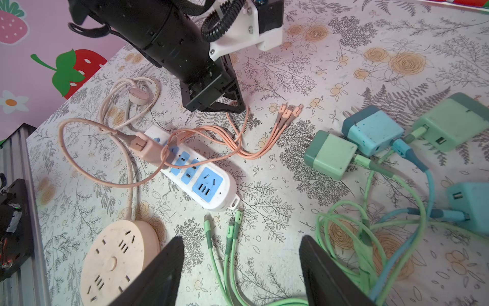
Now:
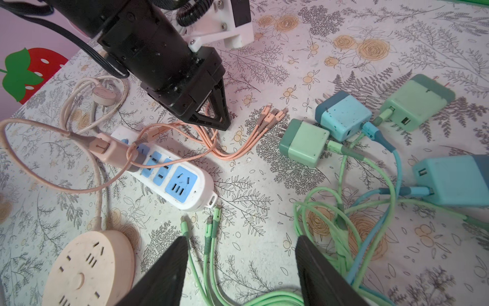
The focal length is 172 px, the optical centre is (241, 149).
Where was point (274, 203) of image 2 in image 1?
[296, 211]
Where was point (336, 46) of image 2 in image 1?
[366, 58]
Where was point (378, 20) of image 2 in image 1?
[415, 33]
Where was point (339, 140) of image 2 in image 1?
[366, 155]
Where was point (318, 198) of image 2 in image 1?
[341, 211]
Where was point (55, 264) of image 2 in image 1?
[92, 245]
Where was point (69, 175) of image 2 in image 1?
[104, 166]
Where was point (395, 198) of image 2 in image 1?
[426, 220]
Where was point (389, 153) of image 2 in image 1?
[421, 172]
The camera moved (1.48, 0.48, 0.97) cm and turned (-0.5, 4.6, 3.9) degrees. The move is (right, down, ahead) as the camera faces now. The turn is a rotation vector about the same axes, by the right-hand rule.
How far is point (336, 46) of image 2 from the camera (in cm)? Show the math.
In image 1: (366, 58)
Lens distortion: small, but non-square pixels can throw off triangulation
Estimated depth ≈ 26.5 cm
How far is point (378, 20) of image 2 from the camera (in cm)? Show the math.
In image 1: (415, 33)
Lens distortion: small, but non-square pixels can throw off triangulation
Estimated depth ≈ 26.3 cm
